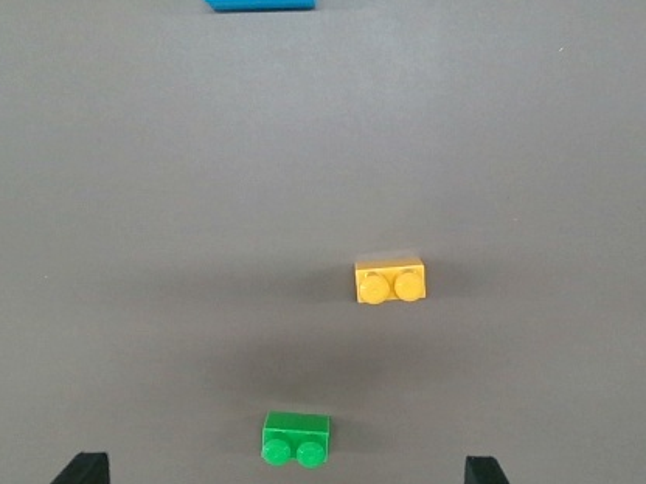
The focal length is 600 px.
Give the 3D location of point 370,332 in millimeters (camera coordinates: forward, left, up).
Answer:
(592, -47, -89)

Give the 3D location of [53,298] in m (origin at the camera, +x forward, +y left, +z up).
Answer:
(0.593, 0.265, -0.056)

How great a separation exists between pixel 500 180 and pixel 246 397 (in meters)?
0.328

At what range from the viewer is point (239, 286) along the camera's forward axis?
23.13 inches

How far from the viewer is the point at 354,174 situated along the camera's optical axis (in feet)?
1.864

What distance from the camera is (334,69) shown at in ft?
1.815

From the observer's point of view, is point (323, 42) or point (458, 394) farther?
point (458, 394)

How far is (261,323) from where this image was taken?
0.593 metres

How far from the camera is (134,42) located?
552mm

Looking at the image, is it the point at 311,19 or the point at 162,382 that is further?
the point at 162,382

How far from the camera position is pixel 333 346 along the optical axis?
1.954ft

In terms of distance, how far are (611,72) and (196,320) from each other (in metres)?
0.457

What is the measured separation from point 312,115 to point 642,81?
0.306m

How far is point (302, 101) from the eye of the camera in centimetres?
55.8

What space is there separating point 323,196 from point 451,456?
0.297 meters

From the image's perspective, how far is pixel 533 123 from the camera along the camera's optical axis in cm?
55.7

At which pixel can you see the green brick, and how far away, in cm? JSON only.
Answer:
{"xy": [294, 441], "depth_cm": 56.9}
